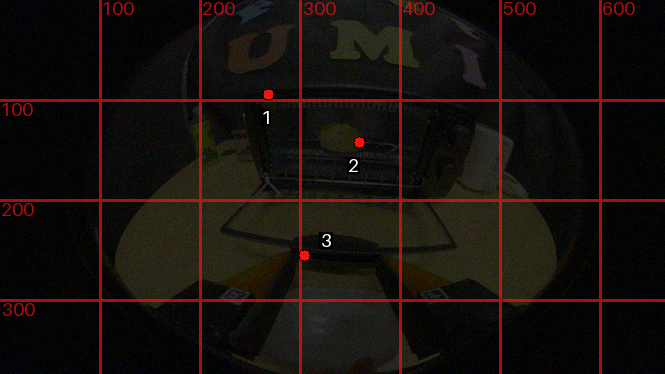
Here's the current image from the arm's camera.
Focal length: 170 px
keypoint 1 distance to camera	0.168 metres
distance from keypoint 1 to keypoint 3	0.218 metres
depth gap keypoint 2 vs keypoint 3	0.111 metres
